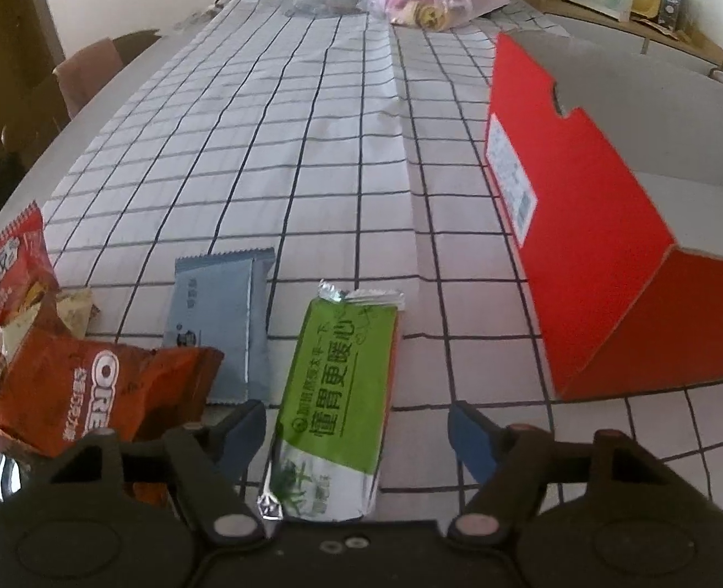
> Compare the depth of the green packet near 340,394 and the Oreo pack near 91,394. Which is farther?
The green packet.
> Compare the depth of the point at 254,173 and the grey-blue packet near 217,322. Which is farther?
The point at 254,173.
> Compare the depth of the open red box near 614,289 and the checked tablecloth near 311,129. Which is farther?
The checked tablecloth.
